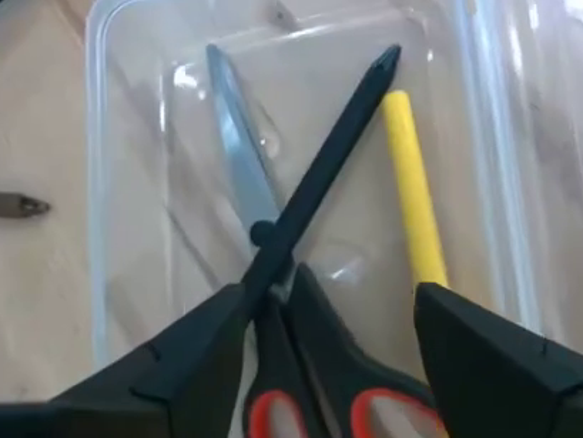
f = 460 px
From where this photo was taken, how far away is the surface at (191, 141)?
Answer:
0.190 m.
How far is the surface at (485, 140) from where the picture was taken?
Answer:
0.161 m.
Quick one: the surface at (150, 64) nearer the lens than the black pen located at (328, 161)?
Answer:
No.
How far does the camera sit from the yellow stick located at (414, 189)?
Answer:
0.154 m.
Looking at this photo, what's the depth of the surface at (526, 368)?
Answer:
0.066 m.
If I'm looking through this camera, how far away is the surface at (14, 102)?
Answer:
0.216 m.
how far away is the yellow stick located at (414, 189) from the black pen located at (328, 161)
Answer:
0.030 m.
